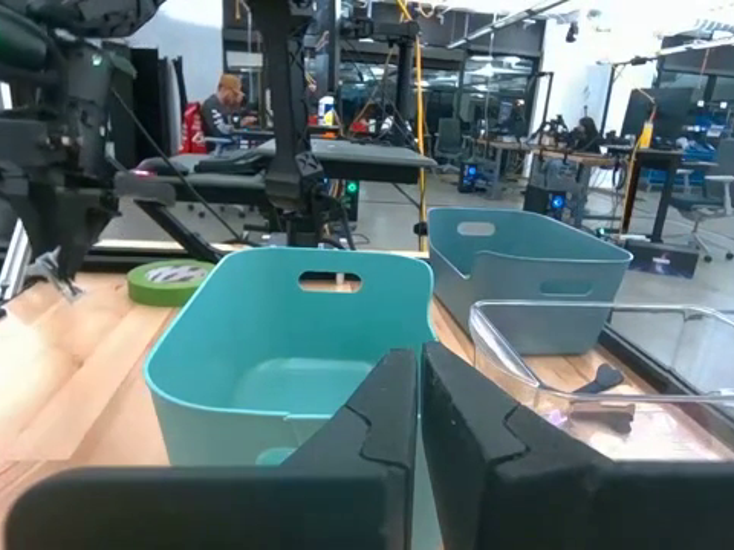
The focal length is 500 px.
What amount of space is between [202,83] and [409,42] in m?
4.49

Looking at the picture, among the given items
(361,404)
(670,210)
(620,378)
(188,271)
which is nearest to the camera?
(361,404)

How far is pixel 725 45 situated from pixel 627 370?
5693mm

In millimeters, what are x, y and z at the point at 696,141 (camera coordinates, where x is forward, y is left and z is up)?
(4639, -3137, 1272)

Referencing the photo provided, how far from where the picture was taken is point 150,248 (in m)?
0.77

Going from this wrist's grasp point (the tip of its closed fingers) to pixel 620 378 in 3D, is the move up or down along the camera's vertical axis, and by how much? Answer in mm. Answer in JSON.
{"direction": "down", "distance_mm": 71}

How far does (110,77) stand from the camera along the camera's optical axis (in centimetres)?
45.4

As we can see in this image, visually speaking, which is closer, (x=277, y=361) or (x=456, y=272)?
(x=277, y=361)

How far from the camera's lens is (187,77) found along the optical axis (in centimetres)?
535.8

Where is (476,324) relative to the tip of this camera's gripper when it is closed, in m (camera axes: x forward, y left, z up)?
(0.283, -0.075, -0.020)

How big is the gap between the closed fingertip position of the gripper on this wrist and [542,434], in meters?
0.05

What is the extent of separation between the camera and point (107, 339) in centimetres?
53.1

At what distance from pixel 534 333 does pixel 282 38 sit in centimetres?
47.0

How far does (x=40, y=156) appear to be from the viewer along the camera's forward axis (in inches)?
15.52

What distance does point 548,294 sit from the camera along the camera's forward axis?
1.726 feet

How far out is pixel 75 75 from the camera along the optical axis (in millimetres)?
427

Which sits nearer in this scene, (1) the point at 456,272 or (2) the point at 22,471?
(2) the point at 22,471

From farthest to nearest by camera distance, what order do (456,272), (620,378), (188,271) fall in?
(188,271) → (456,272) → (620,378)

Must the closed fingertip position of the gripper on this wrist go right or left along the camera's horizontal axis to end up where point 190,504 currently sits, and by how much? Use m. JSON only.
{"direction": "left", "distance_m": 0.024}

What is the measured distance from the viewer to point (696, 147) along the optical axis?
443.8cm

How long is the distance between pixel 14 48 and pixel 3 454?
30.7cm

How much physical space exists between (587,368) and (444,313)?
0.620ft

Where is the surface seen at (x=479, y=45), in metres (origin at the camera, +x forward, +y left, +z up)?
(5.199, -1.187, 2.426)

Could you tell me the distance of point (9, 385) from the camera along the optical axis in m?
0.44

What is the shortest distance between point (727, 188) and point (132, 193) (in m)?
4.96

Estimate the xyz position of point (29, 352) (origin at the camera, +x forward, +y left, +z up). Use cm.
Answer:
(49.7, 33.9, -7.8)

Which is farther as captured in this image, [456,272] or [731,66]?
[731,66]
